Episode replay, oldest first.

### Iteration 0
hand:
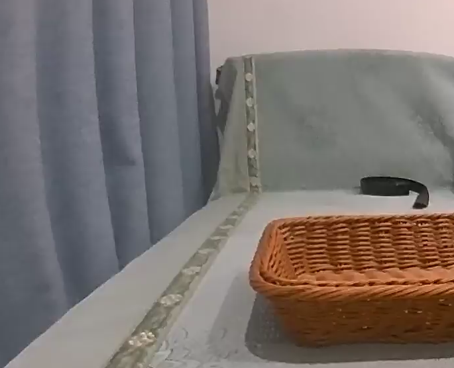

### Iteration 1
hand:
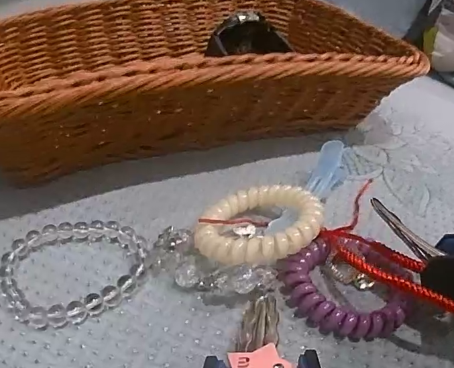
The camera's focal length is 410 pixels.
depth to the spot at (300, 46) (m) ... 0.350
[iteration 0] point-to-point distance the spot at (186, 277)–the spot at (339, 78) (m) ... 0.945
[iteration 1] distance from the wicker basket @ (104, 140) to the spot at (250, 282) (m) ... 0.105
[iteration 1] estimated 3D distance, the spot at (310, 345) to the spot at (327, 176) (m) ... 0.104
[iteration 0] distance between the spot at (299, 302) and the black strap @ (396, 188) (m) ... 0.880
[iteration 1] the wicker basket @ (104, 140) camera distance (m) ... 0.201
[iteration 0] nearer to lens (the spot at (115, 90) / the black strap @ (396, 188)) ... spot at (115, 90)
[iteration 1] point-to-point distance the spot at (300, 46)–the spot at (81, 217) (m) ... 0.253
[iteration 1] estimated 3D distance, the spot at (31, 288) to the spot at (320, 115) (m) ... 0.189
